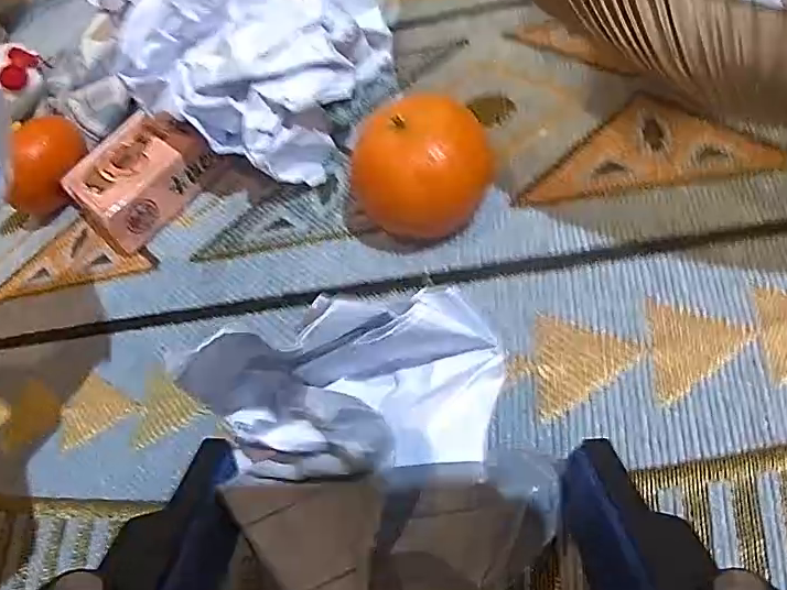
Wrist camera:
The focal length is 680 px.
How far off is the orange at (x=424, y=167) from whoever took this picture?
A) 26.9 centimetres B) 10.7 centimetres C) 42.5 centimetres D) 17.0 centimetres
D
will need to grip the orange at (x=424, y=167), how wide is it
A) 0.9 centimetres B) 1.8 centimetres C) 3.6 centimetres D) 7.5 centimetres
C
